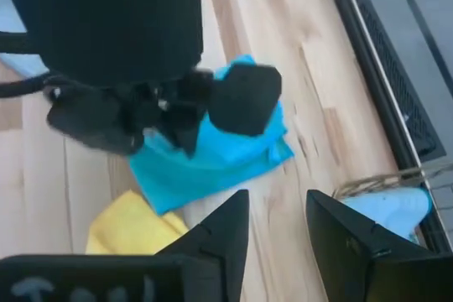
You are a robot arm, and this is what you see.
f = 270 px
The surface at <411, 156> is 2.0 cm above the work surface.
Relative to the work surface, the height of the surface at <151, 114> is 18.4 cm.
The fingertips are 24.1 cm off the work surface.
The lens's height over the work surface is 34.6 cm.
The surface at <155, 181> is 1.6 cm above the work surface.
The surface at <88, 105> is 19.1 cm above the work surface.
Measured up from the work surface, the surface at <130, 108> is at 19.6 cm.
